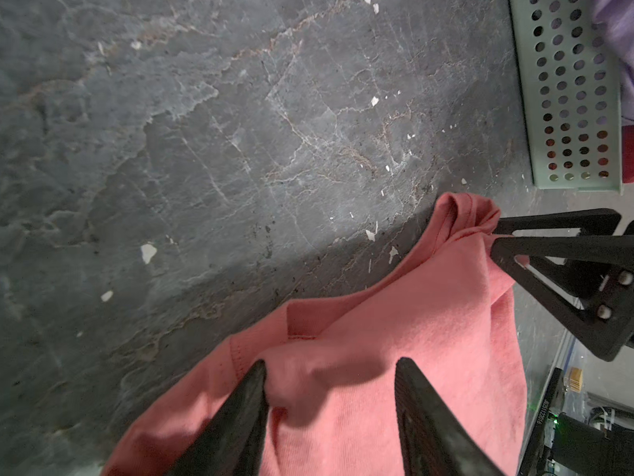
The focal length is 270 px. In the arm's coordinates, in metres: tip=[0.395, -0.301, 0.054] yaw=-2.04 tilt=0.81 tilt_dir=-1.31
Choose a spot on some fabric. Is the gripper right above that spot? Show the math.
Fabric: at (435, 314)
Going straight down, the gripper lands at: (317, 371)
Gap right in the picture ≈ 0.067 m
Gap up in the picture ≈ 0.010 m
Picture right, in the arm's axes = (cos(yaw), sin(yaw)) = (cos(-2.04), sin(-2.04)) = (-0.452, -0.892)
Picture up, in the arm's axes = (-sin(yaw), cos(yaw)) = (0.892, -0.452)
Move = gap right × picture right + gap up × picture up = 0.067 × (-0.452, -0.892) + 0.010 × (0.892, -0.452) = (-0.021, -0.064) m
Goal = tip + move = (0.395, -0.301) + (-0.021, -0.064) = (0.374, -0.365) m
Distance to move = √((-0.021)² + (-0.064)²) = 0.067 m
Lined up (within 0.02 m)? 0.067 ≥ 0.02, so no
